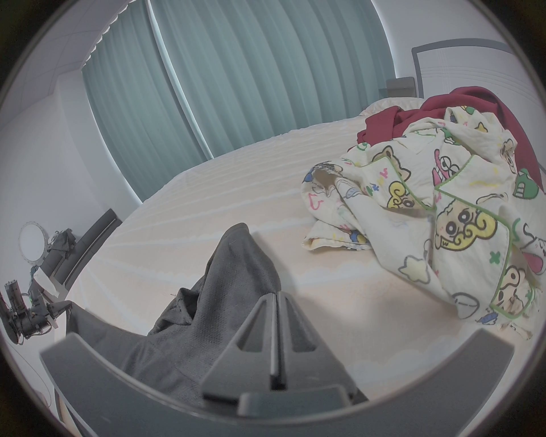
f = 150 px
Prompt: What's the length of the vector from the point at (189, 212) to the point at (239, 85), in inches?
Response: 47.2in.

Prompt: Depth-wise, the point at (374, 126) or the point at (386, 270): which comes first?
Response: The point at (386, 270).

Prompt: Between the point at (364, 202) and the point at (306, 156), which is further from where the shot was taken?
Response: The point at (306, 156).

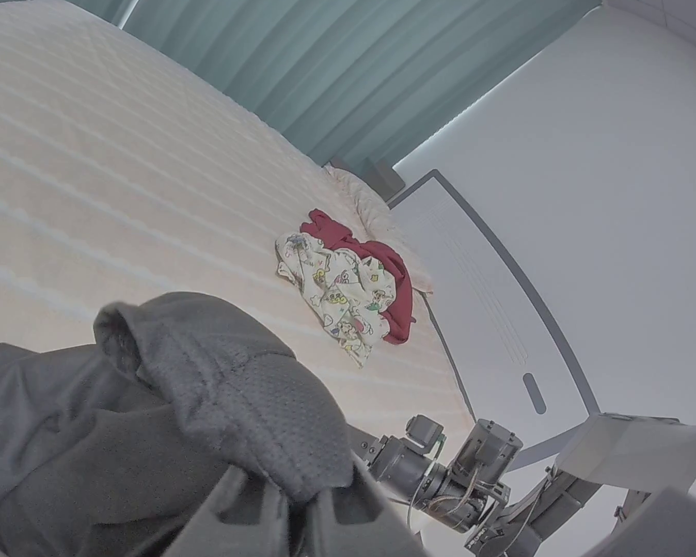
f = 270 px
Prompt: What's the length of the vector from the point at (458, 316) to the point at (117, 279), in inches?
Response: 47.7in.

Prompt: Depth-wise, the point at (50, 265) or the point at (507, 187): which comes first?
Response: The point at (50, 265).

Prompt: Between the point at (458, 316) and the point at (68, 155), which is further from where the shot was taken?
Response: The point at (458, 316).

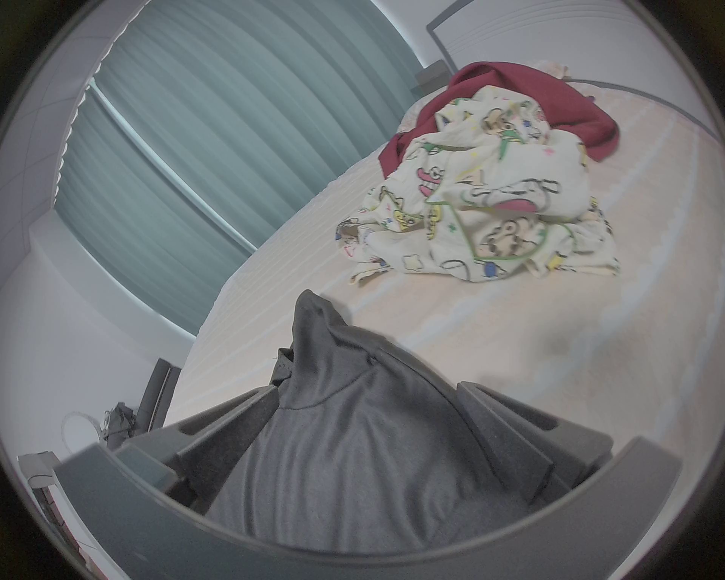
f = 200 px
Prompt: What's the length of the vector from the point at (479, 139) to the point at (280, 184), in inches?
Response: 53.9in.

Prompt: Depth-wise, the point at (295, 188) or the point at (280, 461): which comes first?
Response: The point at (280, 461).

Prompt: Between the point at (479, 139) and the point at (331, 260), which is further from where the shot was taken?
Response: The point at (331, 260).

